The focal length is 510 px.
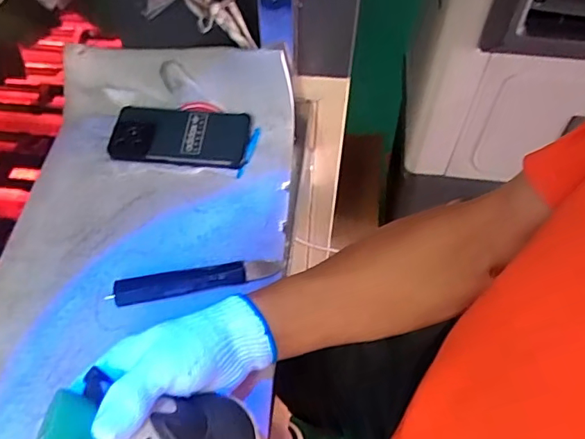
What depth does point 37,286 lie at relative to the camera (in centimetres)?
51.2

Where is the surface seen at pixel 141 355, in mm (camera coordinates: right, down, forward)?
(-113, 101, 378)

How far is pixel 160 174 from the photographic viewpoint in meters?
0.595

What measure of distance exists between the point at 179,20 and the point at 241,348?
1.326ft

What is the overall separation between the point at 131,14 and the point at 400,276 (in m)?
0.436

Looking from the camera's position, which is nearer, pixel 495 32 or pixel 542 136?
pixel 495 32

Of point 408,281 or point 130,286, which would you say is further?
point 130,286

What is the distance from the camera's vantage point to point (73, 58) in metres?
0.635

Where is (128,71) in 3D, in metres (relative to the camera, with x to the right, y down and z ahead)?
(-0.210, -0.190, 0.650)

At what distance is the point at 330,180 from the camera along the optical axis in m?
0.822

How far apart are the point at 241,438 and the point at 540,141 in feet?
2.301

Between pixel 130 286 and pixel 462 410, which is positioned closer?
pixel 462 410

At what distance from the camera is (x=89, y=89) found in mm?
645

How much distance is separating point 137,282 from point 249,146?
0.694 feet

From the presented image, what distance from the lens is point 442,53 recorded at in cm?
73.9

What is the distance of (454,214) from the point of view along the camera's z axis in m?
0.440

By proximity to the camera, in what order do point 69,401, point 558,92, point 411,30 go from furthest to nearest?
1. point 411,30
2. point 558,92
3. point 69,401

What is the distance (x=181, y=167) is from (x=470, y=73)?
44.5 centimetres

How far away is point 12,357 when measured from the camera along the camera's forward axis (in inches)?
18.52

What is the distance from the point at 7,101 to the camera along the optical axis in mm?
727

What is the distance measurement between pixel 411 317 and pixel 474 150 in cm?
51.9

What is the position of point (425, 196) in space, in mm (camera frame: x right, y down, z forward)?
(303, -51, 1161)

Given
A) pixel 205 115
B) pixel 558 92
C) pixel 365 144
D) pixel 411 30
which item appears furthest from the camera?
pixel 365 144
